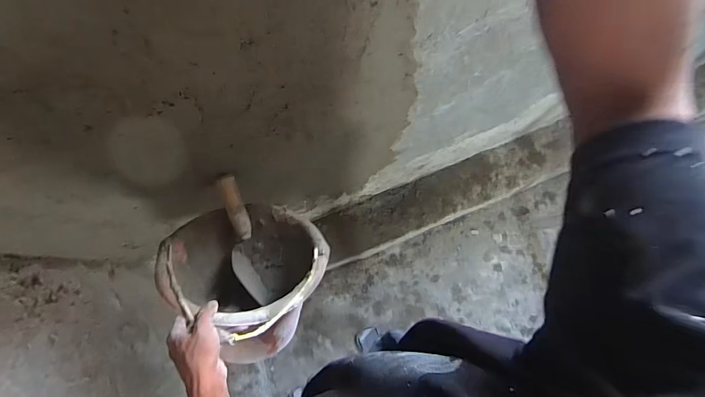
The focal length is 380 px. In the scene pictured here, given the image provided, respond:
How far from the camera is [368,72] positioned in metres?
0.596

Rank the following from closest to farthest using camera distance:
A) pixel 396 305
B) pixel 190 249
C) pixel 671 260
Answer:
pixel 671 260
pixel 190 249
pixel 396 305

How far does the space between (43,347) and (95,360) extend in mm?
121

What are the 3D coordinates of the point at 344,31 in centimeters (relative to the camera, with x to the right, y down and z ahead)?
(-0.9, -21.1, 47.9)

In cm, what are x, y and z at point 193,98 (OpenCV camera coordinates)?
(-20.6, -12.9, 49.2)

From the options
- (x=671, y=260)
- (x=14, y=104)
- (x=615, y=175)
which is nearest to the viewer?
(x=671, y=260)

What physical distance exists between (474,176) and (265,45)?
1.152 meters

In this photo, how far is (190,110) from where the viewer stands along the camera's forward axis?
1.670 feet

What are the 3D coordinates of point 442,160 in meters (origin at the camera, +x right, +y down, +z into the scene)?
(0.316, -0.135, 1.339)

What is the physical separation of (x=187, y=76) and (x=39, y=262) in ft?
1.832

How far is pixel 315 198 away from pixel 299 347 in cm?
60.4

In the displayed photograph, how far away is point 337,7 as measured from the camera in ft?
1.441

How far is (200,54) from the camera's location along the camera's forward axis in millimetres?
428

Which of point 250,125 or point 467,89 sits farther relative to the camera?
point 467,89

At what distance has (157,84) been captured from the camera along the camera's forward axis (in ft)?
1.459

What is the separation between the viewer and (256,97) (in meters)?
0.549

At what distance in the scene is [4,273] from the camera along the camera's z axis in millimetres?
648

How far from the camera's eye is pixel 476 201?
1.446 m

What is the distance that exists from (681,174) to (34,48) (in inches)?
19.32

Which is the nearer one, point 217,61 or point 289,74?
point 217,61

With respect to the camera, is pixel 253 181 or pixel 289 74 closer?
pixel 289 74

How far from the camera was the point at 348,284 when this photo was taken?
147.8 cm

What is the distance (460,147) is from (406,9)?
0.861 meters
